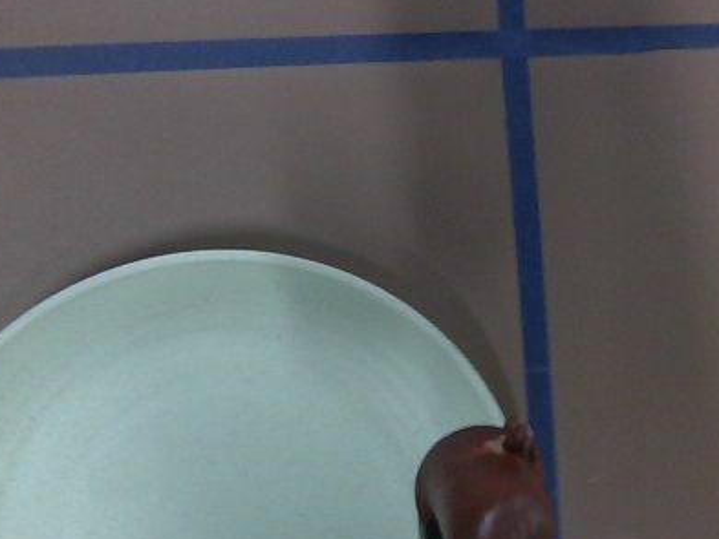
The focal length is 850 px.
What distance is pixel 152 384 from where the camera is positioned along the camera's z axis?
0.287 m

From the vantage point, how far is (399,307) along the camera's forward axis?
273mm

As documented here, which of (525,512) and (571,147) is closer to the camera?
(525,512)

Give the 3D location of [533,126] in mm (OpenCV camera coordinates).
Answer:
(62, -51, 301)

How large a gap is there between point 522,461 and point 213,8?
196 mm

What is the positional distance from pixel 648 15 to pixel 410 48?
0.090 meters

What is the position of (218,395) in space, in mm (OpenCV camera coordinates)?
(-47, 43, 289)

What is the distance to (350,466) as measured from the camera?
294 mm

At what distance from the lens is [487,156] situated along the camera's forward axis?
0.299 metres

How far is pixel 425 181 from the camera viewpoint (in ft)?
0.975

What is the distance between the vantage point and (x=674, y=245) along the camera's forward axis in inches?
12.11

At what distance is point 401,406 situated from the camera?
0.965ft

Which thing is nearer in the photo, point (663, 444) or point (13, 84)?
point (13, 84)

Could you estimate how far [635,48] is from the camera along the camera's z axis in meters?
0.303

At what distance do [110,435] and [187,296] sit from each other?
53mm

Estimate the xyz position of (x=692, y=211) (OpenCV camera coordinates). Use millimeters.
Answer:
(124, -22, 308)

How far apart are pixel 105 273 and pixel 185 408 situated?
0.181 ft

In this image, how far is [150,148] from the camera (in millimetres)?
287

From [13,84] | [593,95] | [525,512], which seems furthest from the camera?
[593,95]

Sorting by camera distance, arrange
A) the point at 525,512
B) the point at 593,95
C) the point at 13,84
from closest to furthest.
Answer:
the point at 525,512 < the point at 13,84 < the point at 593,95

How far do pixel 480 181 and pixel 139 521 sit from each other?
0.539ft
